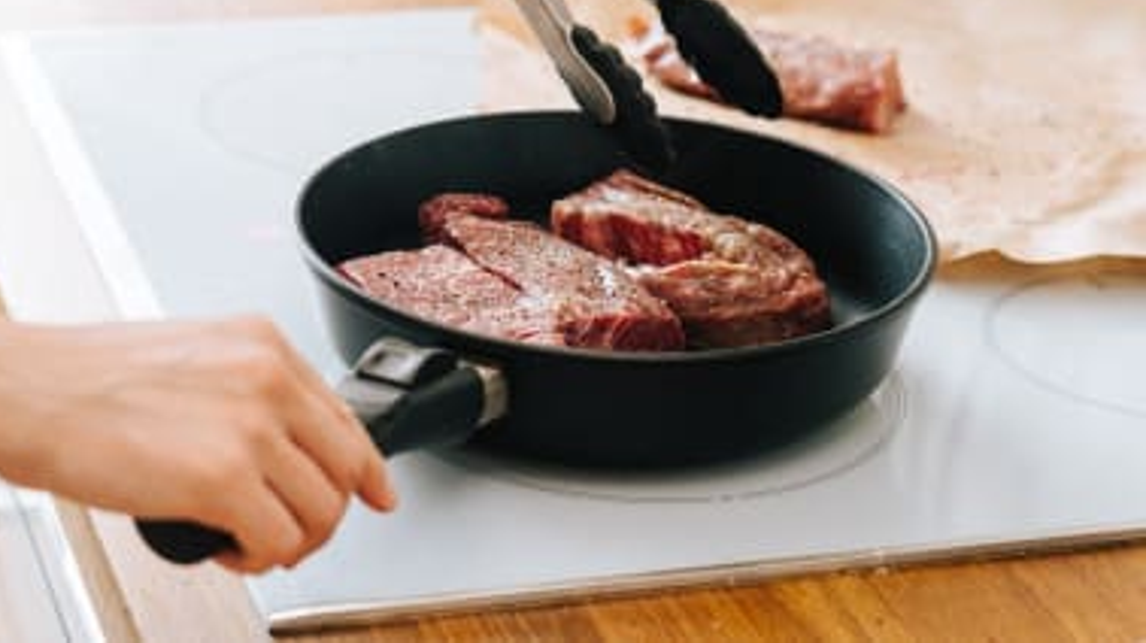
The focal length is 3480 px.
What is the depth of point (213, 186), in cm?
179.6
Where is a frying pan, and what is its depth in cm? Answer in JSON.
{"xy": [580, 380], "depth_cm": 144.6}
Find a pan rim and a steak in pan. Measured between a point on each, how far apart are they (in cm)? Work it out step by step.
Pan rim: pixel (635, 359), depth ≈ 143.5 cm
Steak in pan: pixel (516, 283), depth ≈ 155.7 cm
Difference across the image ≈ 5.3 cm
Depth difference = 155.7 − 143.5 = 12.2 cm
Total distance = √(difference across the image² + depth difference²) = √(5.3² + 12.2²) = 13.3 cm
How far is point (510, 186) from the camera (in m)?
1.706
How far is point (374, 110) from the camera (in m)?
1.909
